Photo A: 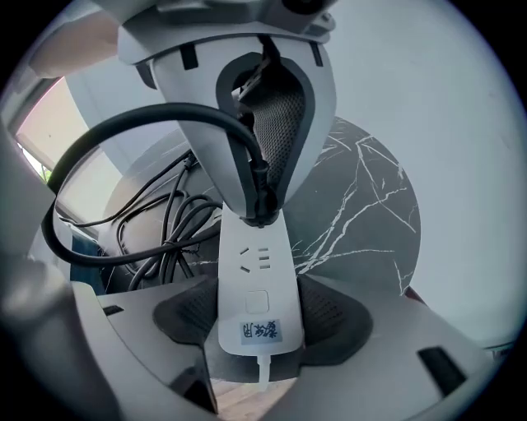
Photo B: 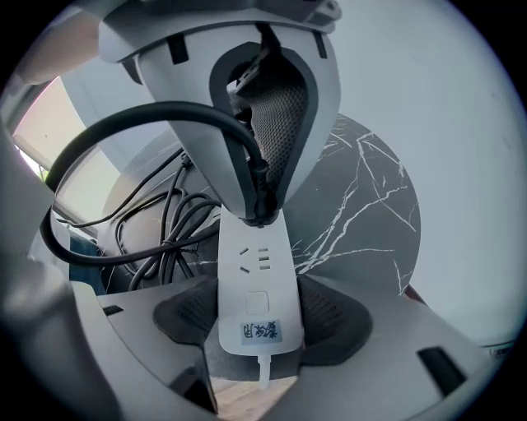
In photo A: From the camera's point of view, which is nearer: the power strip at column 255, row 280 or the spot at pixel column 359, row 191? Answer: The power strip at column 255, row 280.
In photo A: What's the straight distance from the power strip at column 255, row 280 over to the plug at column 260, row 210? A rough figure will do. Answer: 5 cm.
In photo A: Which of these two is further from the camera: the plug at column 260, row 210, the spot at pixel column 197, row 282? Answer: The plug at column 260, row 210.
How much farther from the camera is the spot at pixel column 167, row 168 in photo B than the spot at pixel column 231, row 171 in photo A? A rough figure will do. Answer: 15 cm.
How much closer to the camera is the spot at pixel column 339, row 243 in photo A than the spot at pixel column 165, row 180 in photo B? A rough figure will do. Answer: 8 cm.
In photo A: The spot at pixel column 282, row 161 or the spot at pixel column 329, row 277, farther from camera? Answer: The spot at pixel column 329, row 277.
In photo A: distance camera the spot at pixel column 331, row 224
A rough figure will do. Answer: 13 cm.
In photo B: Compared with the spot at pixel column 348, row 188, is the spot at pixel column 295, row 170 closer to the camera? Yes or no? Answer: Yes.
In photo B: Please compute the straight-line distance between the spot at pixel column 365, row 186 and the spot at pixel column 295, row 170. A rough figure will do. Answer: 16 cm.
